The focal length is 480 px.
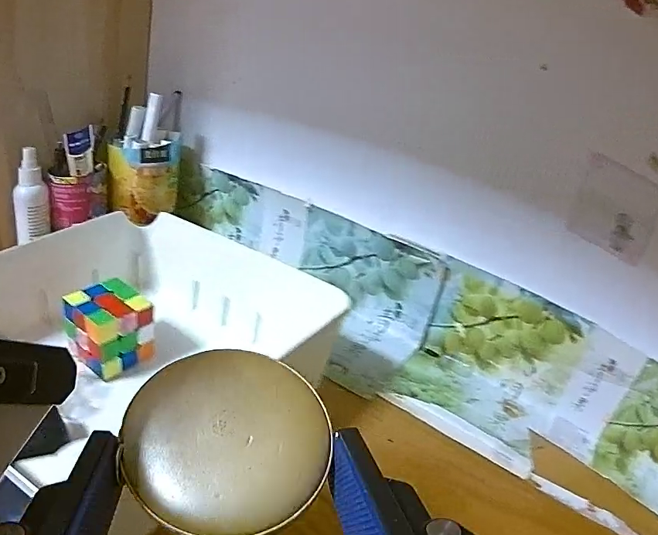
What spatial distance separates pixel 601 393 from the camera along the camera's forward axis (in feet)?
1.252

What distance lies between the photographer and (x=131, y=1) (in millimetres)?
487

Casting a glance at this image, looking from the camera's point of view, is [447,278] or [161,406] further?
[447,278]

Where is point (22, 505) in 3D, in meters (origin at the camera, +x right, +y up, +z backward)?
(-0.157, -0.125, -0.190)

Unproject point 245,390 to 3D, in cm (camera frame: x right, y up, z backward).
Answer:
(-2.0, -3.0, -11.2)

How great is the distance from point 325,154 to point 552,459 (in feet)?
1.170

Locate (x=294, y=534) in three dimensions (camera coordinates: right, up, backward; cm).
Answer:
(-1.5, -16.2, -25.9)

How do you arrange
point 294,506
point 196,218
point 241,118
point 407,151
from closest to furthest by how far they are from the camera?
point 294,506 < point 407,151 < point 241,118 < point 196,218

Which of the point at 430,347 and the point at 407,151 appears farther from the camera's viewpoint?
the point at 430,347

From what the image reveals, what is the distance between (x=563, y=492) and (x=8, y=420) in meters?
0.393

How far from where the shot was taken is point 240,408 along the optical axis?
0.108 m

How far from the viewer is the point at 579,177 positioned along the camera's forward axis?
1.151ft

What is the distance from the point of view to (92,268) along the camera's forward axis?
0.410 metres

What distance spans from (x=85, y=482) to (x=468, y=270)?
0.392 metres

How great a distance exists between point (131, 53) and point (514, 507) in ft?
2.053

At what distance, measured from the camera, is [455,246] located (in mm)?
426

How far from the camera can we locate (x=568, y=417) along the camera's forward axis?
405mm

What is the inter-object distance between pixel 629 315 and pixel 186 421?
15.24 inches

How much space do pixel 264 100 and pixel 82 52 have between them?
223 mm

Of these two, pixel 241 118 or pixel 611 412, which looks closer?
pixel 611 412

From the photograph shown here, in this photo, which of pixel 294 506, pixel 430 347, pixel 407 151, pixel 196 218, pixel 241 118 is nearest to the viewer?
pixel 294 506

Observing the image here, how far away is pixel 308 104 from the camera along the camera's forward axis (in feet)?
1.512

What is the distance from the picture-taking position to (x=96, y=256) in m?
0.410
